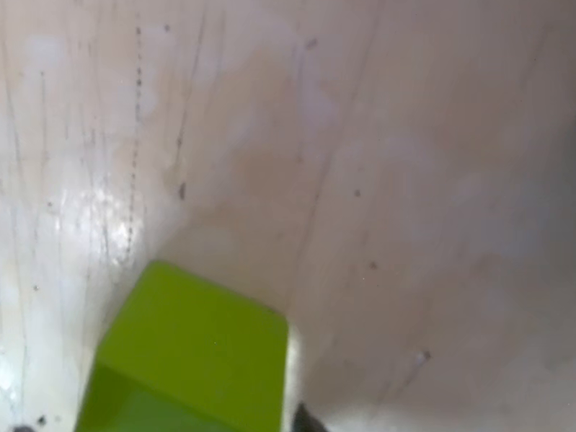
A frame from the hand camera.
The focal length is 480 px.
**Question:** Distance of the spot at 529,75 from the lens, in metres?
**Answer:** roughly 0.082m

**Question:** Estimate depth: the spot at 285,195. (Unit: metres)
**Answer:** roughly 0.090m

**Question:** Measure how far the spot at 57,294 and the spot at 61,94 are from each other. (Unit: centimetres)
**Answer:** roughly 4.3cm

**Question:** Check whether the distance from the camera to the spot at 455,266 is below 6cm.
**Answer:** nope

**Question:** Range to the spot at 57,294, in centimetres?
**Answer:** roughly 10.1cm

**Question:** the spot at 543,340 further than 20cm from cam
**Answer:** nope

